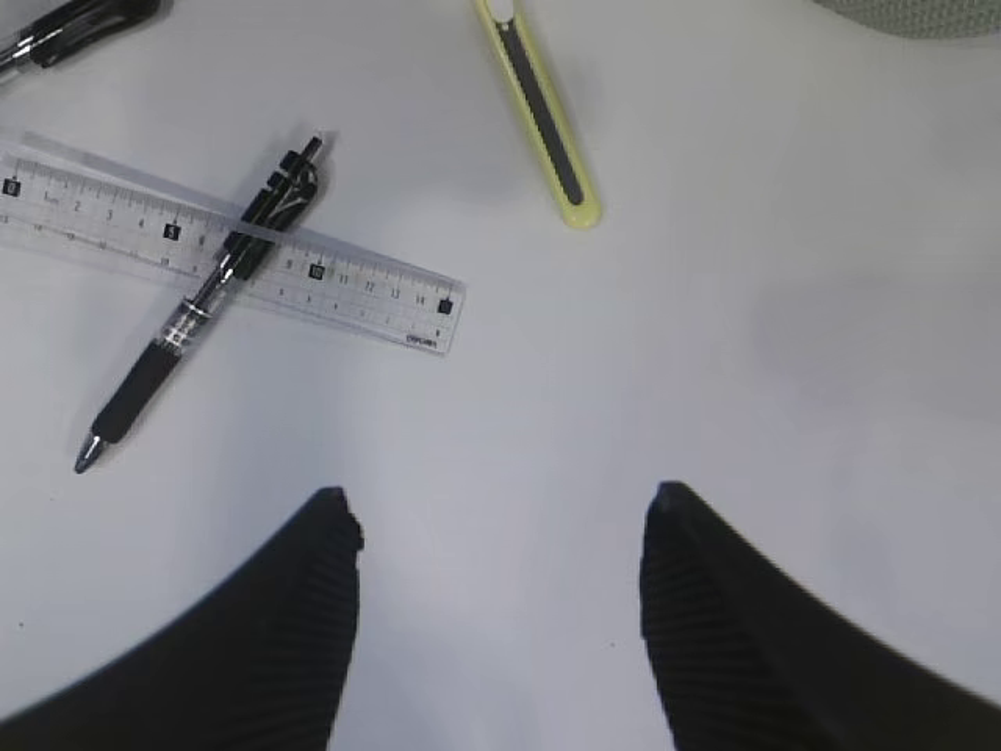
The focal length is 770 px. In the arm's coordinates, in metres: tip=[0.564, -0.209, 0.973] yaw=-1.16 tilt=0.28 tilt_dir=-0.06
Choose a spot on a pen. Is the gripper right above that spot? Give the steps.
Pen: pixel (283, 202)
Where the gripper would land: (427, 330)
Offset right in the image ~ -0.051 m
Offset up in the image ~ 0.048 m
Image right, in the arm's axes = (cos(yaw), sin(yaw)) = (cos(-1.16), sin(-1.16)) = (0.399, -0.917)
Image up, in the arm's axes = (-sin(yaw), cos(yaw)) = (0.917, 0.399)
Move = offset right * image right + offset up * image up = -0.051 * (0.399, -0.917) + 0.048 * (0.917, 0.399) = (0.024, 0.066) m
Target = tip + move = (0.564, -0.209) + (0.024, 0.066) = (0.588, -0.143) m
Distance to move = sqrt(0.024**2 + 0.066**2) = 0.070 m
Lined up (within 0.02 m)? 0.070 >= 0.02, so no
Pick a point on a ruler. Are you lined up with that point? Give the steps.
Ruler: pixel (71, 215)
Where the gripper would land: (427, 330)
Offset right in the image ~ -0.120 m
Offset up in the image ~ 0.043 m
Image right, in the arm's axes = (cos(yaw), sin(yaw)) = (cos(-1.16), sin(-1.16)) = (0.399, -0.917)
Image up, in the arm's axes = (-sin(yaw), cos(yaw)) = (0.917, 0.399)
Move = offset right * image right + offset up * image up = -0.120 * (0.399, -0.917) + 0.043 * (0.917, 0.399) = (-0.008, 0.127) m
Target = tip + move = (0.564, -0.209) + (-0.008, 0.127) = (0.556, -0.082) m
Distance to move = sqrt((-0.008)**2 + 0.127**2) = 0.127 m
Lined up (within 0.02 m)? 0.127 >= 0.02, so no
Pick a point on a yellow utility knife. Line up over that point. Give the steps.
Yellow utility knife: pixel (534, 93)
Where the gripper would land: (427, 330)
Offset right in the image ~ 0.041 m
Offset up in the image ~ 0.089 m
Image right, in the arm's axes = (cos(yaw), sin(yaw)) = (cos(-1.16), sin(-1.16)) = (0.399, -0.917)
Image up, in the arm's axes = (-sin(yaw), cos(yaw)) = (0.917, 0.399)
Move = offset right * image right + offset up * image up = 0.041 * (0.399, -0.917) + 0.089 * (0.917, 0.399) = (0.098, -0.002) m
Target = tip + move = (0.564, -0.209) + (0.098, -0.002) = (0.662, -0.211) m
Distance to move = sqrt(0.098**2 + (-0.002)**2) = 0.098 m
Lined up to begin with (within 0.02 m)? 0.098 >= 0.02, so no
